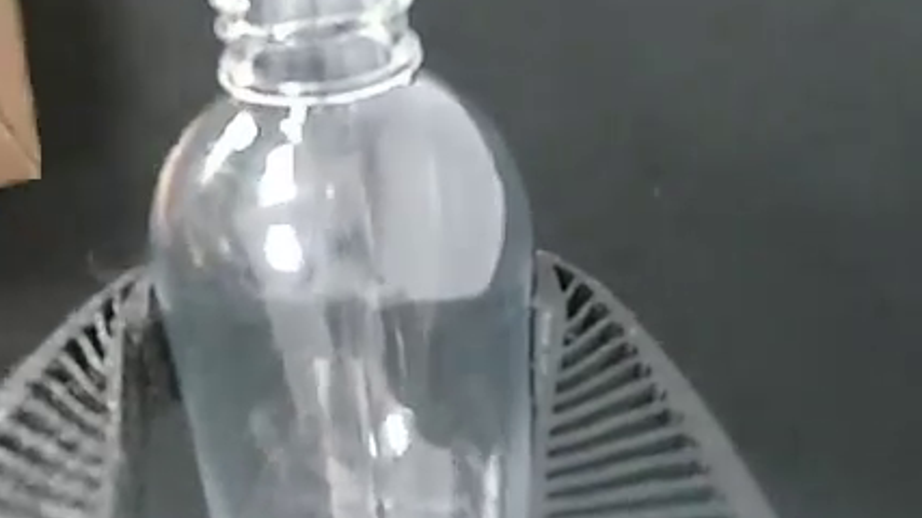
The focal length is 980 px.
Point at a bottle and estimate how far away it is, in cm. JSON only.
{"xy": [344, 249], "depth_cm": 10.6}
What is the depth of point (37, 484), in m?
0.095
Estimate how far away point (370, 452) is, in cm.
11.2
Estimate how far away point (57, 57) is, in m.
0.276
